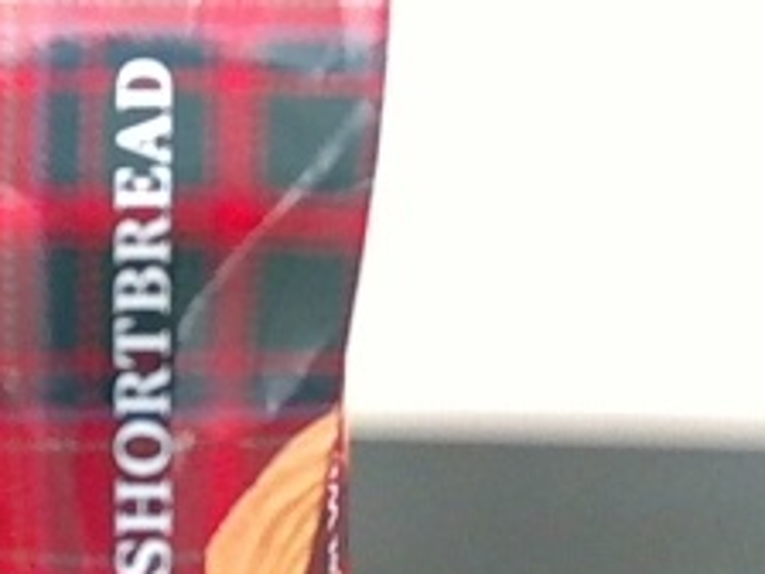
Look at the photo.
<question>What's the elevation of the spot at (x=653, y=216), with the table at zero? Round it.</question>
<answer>0 centimetres</answer>
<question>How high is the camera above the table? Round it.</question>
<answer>49 centimetres</answer>
